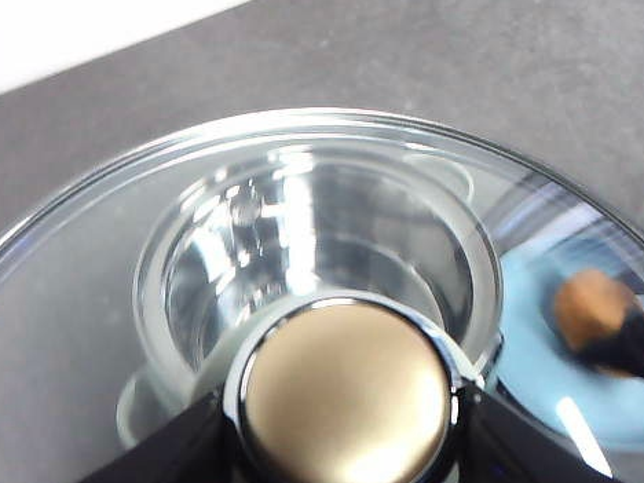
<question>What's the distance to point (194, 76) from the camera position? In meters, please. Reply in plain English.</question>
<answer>The camera sees point (194, 76) at a depth of 0.759 meters.</answer>
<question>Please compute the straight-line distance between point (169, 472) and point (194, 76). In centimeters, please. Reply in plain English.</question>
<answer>Point (169, 472) and point (194, 76) are 71.9 centimeters apart.</answer>
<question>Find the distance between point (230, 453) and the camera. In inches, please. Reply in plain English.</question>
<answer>The range from the camera to point (230, 453) is 4.5 inches.</answer>
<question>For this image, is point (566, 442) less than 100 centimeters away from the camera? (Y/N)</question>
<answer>Y</answer>
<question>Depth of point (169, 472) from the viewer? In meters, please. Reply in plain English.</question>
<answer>Point (169, 472) is at a depth of 0.090 meters.</answer>
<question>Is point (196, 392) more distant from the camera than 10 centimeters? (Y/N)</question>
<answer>Y</answer>
